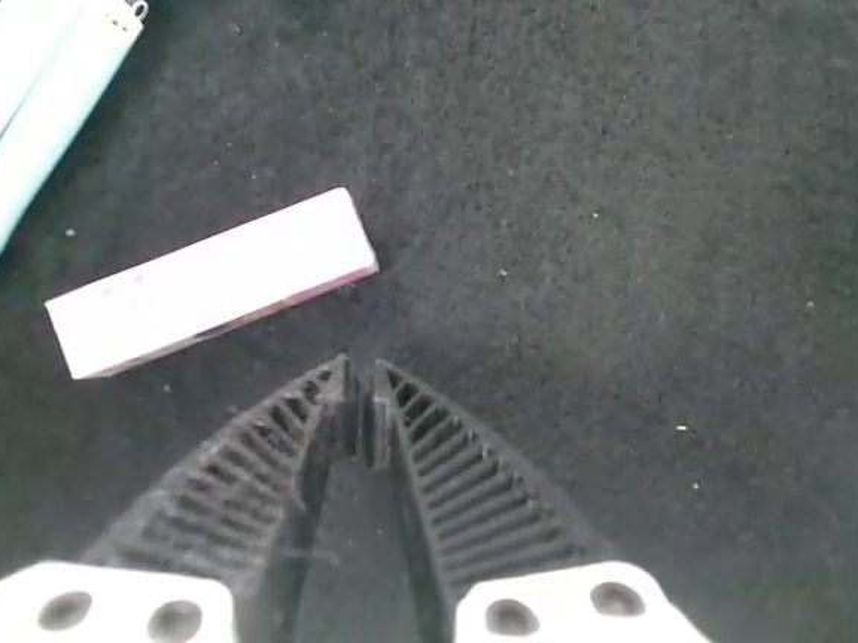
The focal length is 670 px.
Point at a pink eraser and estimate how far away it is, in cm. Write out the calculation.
Position in the image: (210, 283)
Opposite edges: (60, 345), (362, 228)
Size in pixels = √((362 - 60)² + (345 - 228)²) = 324 px
True size ≈ 7.5 cm
Depth = focal length × true size / size in pixels = 670 × 7.5 / 324 = 15.5 cm
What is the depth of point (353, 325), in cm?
17.1
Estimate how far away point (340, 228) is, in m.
0.156
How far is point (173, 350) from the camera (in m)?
0.167
